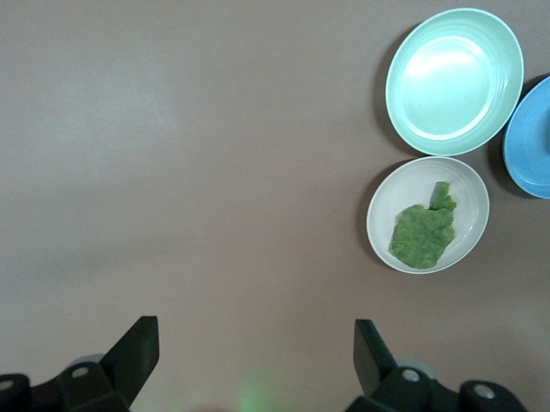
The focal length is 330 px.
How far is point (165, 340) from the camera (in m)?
0.61
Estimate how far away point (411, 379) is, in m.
0.10
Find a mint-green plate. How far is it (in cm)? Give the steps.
Pixel: (455, 81)
Opposite edges: (408, 35), (501, 128)
Span in pixels = √((501 - 408)² + (128 - 35)²) = 132 px
Actual span ≈ 19.6 cm
Distance from the camera = focal length × actual span / span in pixels = 330 × 19.6 / 132 = 49.0 cm
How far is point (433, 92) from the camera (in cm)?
49.1
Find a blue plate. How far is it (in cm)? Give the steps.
Pixel: (528, 132)
Opposite edges: (526, 95), (526, 191)
Span in pixels = 191 - 95 = 96 px
Actual span ≈ 14.6 cm
Distance from the camera = focal length × actual span / span in pixels = 330 × 14.6 / 96 = 50.2 cm
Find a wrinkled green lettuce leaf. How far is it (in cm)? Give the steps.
Pixel: (423, 232)
Opposite edges: (402, 261), (448, 194)
Span in pixels = √((448 - 402)² + (261 - 194)²) = 81 px
Actual span ≈ 13.1 cm
Distance from the camera = focal length × actual span / span in pixels = 330 × 13.1 / 81 = 53.4 cm
